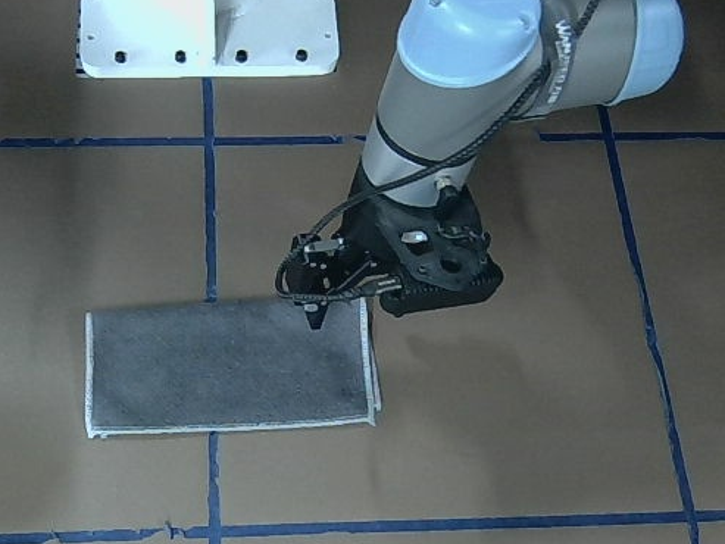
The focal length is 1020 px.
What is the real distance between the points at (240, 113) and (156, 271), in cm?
19.9
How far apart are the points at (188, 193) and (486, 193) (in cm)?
28.7
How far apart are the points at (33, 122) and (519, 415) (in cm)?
54.8
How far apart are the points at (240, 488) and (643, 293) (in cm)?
42.2
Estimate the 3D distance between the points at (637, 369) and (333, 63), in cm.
43.2
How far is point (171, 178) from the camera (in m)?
0.973
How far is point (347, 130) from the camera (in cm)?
100.8
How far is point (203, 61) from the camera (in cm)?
100.9
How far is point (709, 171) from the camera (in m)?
1.012
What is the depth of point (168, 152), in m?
0.988
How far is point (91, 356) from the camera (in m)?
0.884
